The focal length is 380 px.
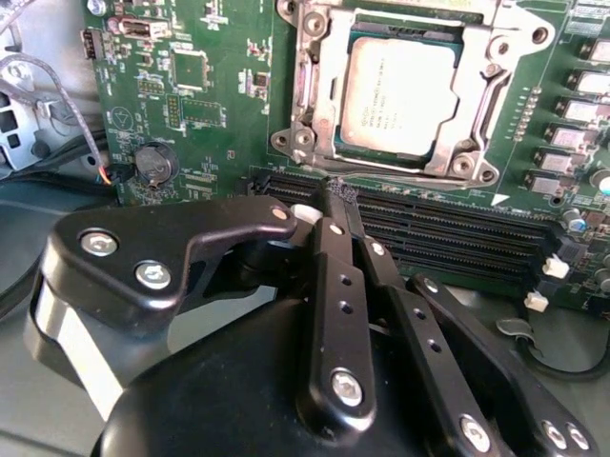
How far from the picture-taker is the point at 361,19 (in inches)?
5.59

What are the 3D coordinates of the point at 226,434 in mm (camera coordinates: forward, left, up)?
(54, 11, -30)

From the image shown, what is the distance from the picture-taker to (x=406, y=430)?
0.222 ft

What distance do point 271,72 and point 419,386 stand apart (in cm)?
13.8

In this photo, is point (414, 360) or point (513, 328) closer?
point (414, 360)

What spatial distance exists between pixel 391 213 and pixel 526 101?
0.236 feet

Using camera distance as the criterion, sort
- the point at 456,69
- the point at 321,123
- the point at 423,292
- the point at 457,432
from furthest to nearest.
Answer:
the point at 321,123 → the point at 456,69 → the point at 423,292 → the point at 457,432

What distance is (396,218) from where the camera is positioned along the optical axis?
18.2 centimetres

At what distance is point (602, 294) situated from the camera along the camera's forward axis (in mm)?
182

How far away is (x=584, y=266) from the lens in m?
0.176

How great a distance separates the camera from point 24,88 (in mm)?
208

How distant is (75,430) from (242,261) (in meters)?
0.082

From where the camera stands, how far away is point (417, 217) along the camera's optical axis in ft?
0.595

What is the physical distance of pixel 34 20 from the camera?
189 millimetres

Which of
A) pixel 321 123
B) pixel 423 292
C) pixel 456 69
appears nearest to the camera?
pixel 423 292

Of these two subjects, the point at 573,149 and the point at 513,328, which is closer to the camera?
the point at 573,149

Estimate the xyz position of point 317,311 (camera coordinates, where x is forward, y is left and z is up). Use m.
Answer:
(0.079, -0.003, -0.018)

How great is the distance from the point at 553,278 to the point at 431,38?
115 mm

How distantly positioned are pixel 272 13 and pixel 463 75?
79 millimetres

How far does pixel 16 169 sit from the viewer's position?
22.0cm

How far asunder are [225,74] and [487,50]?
0.351ft

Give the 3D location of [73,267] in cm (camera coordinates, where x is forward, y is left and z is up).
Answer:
(6.6, 4.1, -0.7)

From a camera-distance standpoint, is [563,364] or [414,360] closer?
[414,360]
